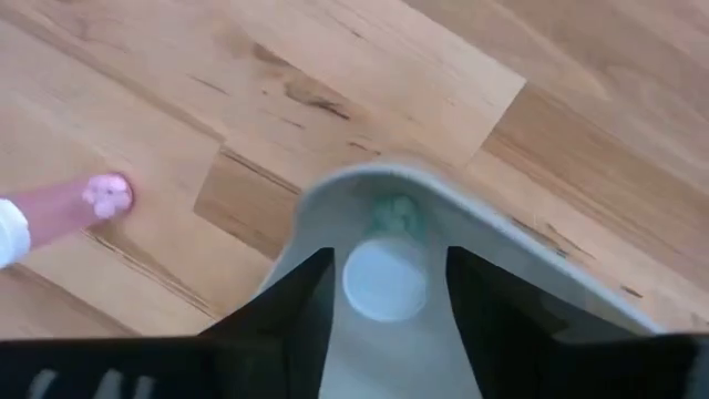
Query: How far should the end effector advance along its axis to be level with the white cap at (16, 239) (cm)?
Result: About 2.0 cm.
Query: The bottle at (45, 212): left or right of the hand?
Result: Left.
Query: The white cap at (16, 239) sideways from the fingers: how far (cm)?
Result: 13.7 cm to the left.
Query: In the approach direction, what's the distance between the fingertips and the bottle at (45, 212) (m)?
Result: About 0.033 m.
